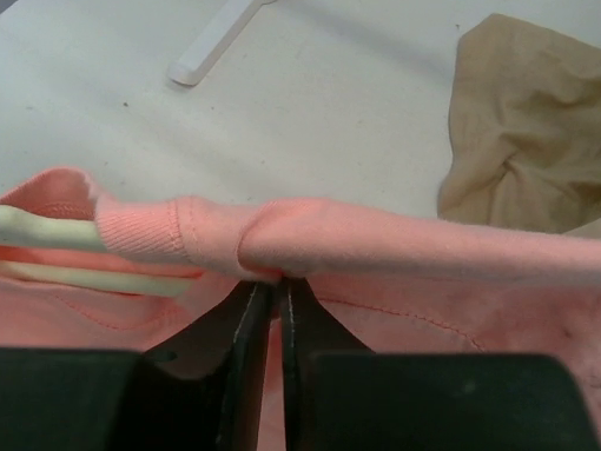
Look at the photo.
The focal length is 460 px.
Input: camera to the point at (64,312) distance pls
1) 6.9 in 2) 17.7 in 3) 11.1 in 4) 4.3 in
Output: 1
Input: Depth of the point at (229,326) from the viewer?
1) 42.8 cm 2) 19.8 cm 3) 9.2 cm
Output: 3
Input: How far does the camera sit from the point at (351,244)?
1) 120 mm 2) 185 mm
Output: 1
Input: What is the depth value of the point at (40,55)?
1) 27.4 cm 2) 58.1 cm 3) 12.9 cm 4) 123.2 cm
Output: 2
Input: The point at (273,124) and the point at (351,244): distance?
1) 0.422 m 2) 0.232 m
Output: 1
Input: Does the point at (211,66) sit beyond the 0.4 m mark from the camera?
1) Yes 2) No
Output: 1
